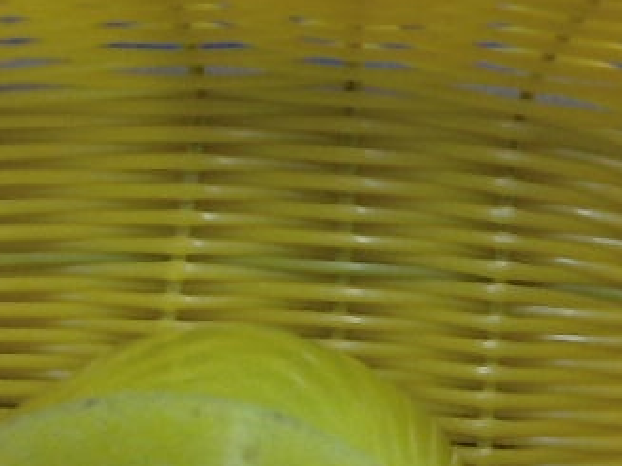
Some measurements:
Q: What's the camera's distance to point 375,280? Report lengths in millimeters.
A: 172 mm.
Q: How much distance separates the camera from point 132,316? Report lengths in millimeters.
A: 176 mm.
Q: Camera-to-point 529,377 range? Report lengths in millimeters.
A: 170 mm.
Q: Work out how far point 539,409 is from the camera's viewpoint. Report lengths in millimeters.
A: 170 mm.
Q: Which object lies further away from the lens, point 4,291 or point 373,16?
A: Point 4,291.
